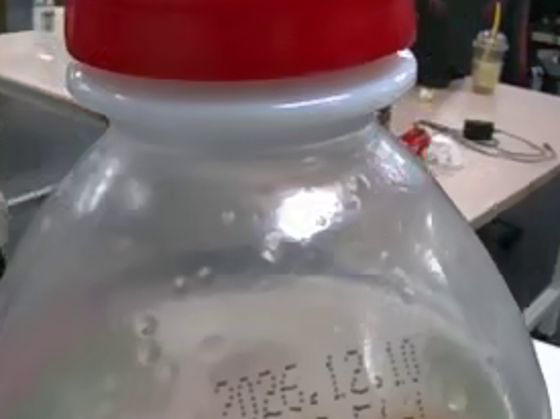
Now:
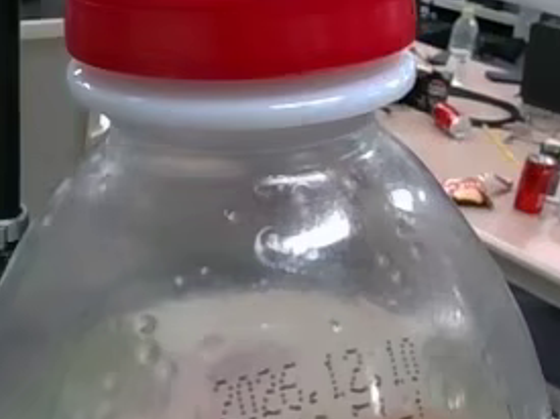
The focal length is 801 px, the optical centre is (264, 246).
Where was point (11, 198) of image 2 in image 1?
out of view
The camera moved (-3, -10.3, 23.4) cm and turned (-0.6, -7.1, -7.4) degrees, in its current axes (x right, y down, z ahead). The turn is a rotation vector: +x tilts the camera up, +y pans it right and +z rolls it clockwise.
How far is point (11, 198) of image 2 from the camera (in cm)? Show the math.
Same point in image 1: out of view, so can't triangulate
Depth ≈ 63.5 cm
